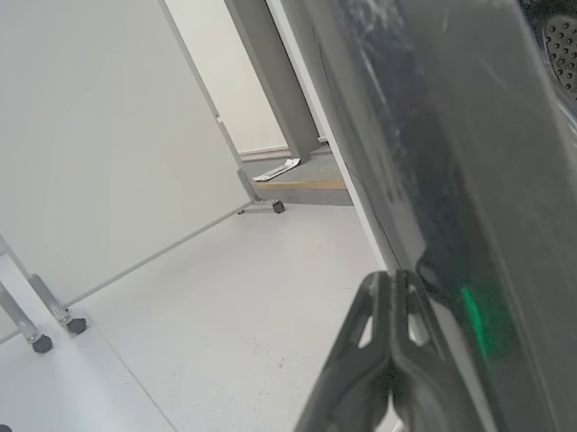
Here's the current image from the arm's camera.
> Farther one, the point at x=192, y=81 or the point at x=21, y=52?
point at x=192, y=81
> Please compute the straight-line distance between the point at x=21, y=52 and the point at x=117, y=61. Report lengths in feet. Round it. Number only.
1
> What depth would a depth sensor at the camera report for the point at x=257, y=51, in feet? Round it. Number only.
8
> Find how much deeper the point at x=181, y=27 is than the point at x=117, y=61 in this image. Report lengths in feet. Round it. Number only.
1
